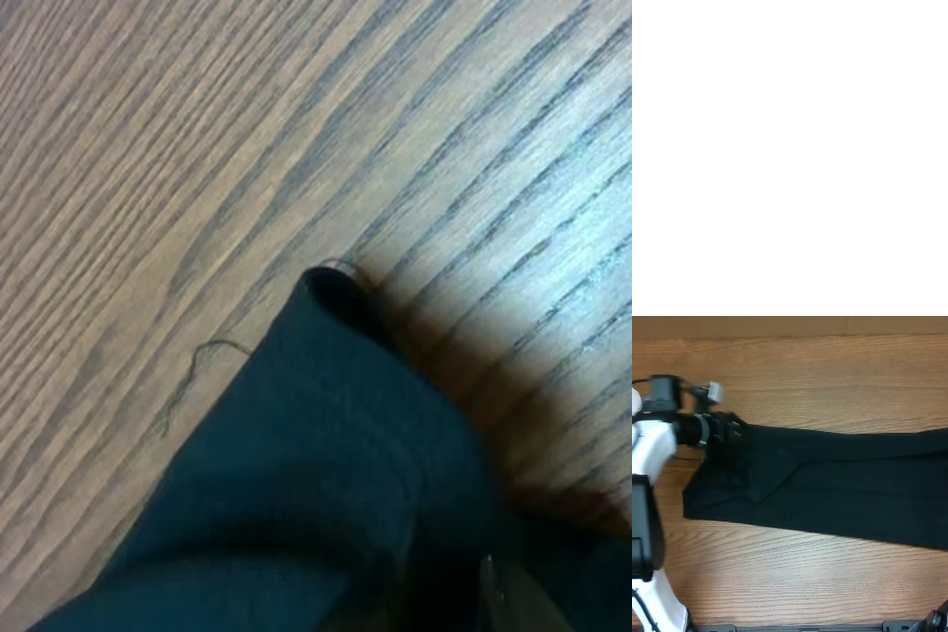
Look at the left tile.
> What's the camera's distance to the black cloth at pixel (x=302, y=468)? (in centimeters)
It's about 16.2 centimeters away.
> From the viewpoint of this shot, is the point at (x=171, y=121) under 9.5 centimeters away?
Nope.
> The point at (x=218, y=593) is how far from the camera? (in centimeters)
18.1 centimeters, roughly.
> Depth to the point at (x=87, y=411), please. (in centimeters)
The camera is 21.0 centimeters from the point at (x=87, y=411).
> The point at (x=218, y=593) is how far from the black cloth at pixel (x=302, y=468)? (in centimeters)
That's roughly 4.6 centimeters.
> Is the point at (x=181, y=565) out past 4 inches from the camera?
Yep.
